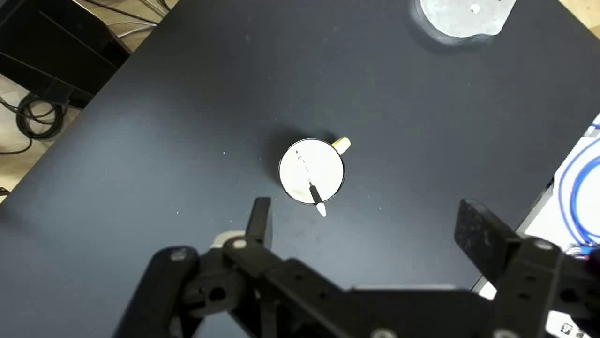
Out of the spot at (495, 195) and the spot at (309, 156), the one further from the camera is the spot at (495, 195).
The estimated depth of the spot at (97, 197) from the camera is 539 millimeters.
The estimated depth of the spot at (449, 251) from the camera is 606 millimeters.
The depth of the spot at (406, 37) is 600 millimeters.
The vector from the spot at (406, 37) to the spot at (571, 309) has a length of 567 millimeters.
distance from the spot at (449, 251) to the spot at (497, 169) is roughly 170 millimeters
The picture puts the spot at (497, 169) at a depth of 619 millimeters.
